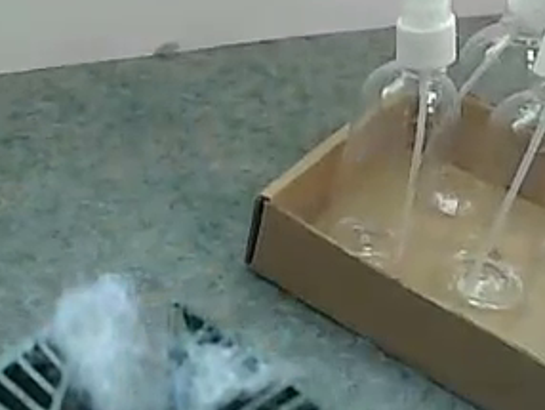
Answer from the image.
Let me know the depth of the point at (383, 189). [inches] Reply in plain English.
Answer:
The z-distance from the camera to the point at (383, 189) is 17.7 inches.
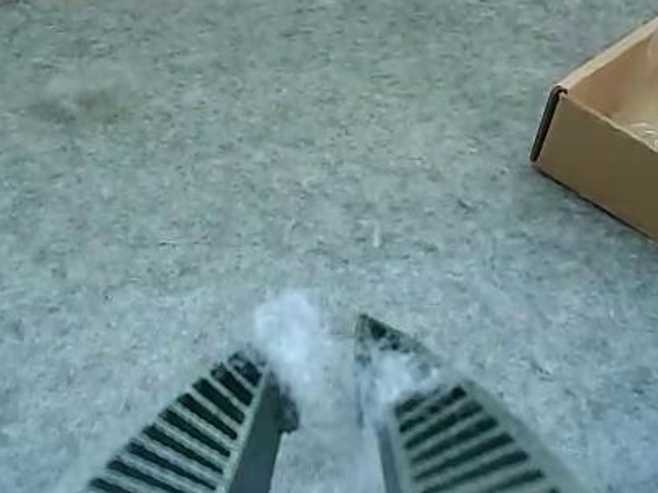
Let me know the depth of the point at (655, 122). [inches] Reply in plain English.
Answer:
The z-distance from the camera to the point at (655, 122) is 13.5 inches.
